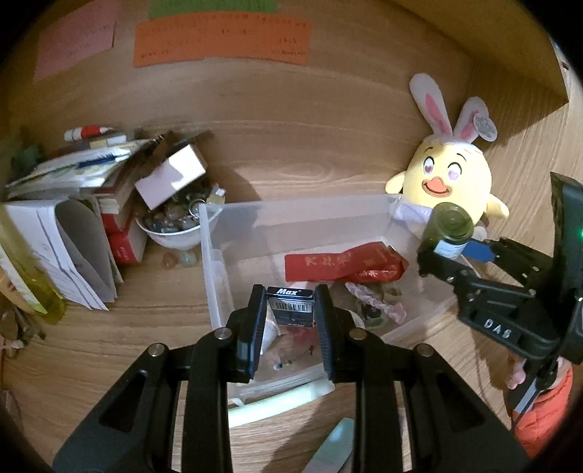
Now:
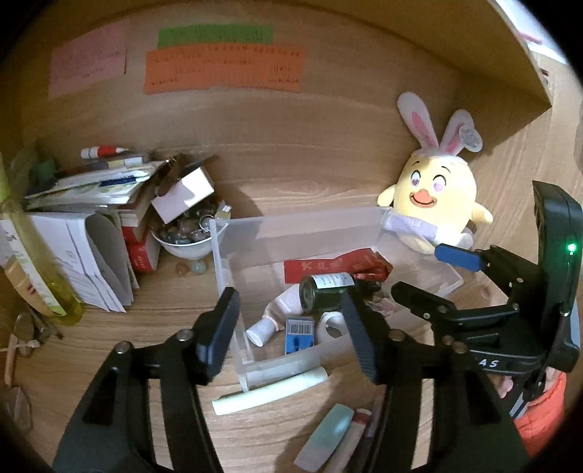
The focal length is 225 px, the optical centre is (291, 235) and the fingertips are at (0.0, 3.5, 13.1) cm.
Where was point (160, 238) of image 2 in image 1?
[145, 226]
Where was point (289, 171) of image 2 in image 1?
[291, 152]
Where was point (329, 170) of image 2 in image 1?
[335, 153]
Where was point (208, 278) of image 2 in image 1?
[199, 272]
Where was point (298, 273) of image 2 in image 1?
[301, 268]
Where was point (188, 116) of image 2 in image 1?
[179, 91]
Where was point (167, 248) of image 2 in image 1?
[153, 237]
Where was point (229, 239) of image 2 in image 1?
[222, 227]
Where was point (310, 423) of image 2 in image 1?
[314, 439]
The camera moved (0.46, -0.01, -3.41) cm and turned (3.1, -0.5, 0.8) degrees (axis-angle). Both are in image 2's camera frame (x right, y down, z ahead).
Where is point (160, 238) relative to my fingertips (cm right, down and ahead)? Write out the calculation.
Same point in image 1: (145, 226)
Lens distortion: too large to triangulate
Estimated depth ≈ 23.4 cm
Right of the camera ≈ -15.5 cm
Down from the camera ≈ 0.3 cm
Offset = (right, down, depth) - fingertips = (-15.5, 0.3, 23.4) - (0.0, 3.5, 13.1) = (-15.5, -3.2, 10.3) cm
Between the fingers? no
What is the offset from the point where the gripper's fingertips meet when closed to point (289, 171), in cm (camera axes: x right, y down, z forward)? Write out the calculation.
Same point in image 1: (291, 152)
Lens distortion: small
Corrected for the turn = (291, 152) rotated by (-3.1, 0.5, -0.8) degrees = (292, 166)
Disparity in y = 166 - 171 = -5 px, too small to triangulate
Estimated depth ≈ 33.4 cm
Right of the camera ≈ -0.2 cm
Down from the camera ≈ -9.7 cm
Offset = (right, down, depth) - fingertips = (-0.2, -9.7, 33.4) - (0.0, 3.5, 13.1) = (-0.2, -13.2, 20.3) cm
Between the fingers? no
